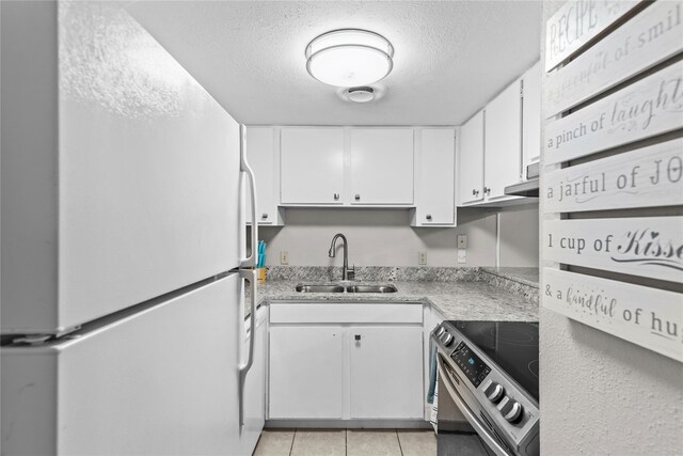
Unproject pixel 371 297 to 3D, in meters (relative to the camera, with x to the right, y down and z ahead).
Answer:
(0.20, 0.45, 2.28)

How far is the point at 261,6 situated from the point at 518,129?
4.43 ft

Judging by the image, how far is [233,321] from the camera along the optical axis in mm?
1110

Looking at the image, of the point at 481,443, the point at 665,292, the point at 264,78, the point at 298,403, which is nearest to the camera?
the point at 665,292

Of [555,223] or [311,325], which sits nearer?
[555,223]

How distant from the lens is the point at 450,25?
1387 millimetres

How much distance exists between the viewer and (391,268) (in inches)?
114

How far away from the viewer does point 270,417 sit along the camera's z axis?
2.25m

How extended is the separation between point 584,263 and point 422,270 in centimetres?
240

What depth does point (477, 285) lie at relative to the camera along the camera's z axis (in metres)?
2.71

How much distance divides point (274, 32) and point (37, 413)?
145cm

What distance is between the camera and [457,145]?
266cm

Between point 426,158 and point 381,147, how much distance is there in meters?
0.35

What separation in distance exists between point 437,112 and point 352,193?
83 centimetres

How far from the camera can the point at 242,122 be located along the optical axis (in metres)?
2.61

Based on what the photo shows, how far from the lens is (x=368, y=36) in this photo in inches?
56.7

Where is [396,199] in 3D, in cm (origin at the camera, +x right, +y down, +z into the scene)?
(42, -22, 268)

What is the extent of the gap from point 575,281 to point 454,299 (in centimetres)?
168

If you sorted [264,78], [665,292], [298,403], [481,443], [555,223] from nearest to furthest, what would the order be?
[665,292], [555,223], [481,443], [264,78], [298,403]

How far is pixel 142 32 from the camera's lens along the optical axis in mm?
593

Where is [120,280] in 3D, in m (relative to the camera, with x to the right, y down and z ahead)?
(-0.34, 0.08, 0.54)

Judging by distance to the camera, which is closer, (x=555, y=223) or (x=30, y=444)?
(x=30, y=444)

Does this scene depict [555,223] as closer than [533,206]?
Yes
